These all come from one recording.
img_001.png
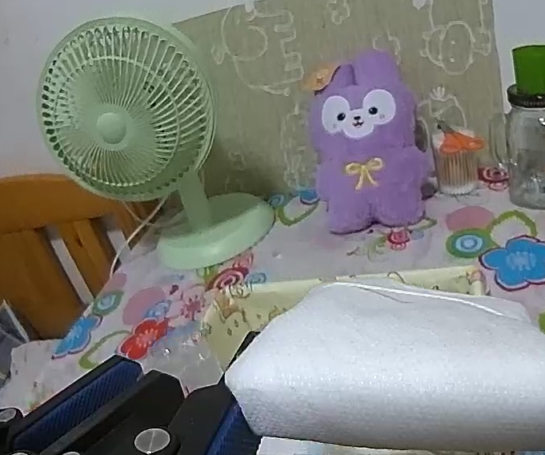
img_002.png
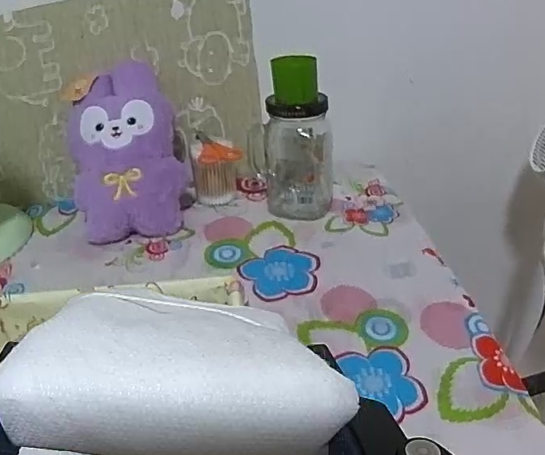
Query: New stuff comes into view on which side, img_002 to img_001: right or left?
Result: left
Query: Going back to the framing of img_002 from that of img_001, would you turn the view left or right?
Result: right
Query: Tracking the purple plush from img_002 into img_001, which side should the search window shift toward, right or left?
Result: right
